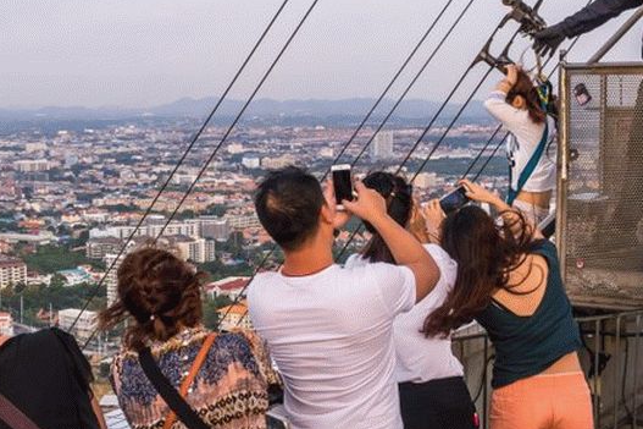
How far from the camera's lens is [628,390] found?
7.28 m

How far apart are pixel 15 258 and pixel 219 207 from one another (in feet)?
16.7

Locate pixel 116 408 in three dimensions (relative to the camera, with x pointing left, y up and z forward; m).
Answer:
(0.69, -0.65, 3.50)

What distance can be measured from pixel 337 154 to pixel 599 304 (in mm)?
2502

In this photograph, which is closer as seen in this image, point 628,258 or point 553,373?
point 553,373

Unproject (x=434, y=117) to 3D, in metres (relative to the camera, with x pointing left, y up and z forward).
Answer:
(-0.91, 0.77, 8.41)

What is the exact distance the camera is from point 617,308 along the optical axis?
18.5ft

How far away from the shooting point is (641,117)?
17.8ft

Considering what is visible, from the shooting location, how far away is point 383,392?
11.0 ft

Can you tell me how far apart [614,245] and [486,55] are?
133 cm

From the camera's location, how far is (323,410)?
331cm

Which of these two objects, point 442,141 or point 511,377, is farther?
point 442,141

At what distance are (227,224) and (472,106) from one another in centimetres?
244

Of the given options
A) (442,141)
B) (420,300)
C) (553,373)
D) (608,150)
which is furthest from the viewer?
(442,141)

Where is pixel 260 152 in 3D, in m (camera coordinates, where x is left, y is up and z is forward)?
(0.65, 0.66, 11.09)

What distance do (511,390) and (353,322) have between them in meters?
1.19

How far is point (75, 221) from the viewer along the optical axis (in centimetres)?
993

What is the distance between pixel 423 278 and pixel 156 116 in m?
16.7

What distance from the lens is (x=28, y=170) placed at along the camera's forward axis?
41.8 ft

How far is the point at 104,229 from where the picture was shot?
939cm

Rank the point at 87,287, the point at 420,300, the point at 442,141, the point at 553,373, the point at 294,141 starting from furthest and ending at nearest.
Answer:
the point at 294,141, the point at 442,141, the point at 87,287, the point at 553,373, the point at 420,300

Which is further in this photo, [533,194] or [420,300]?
[533,194]

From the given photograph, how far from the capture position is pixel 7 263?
525cm
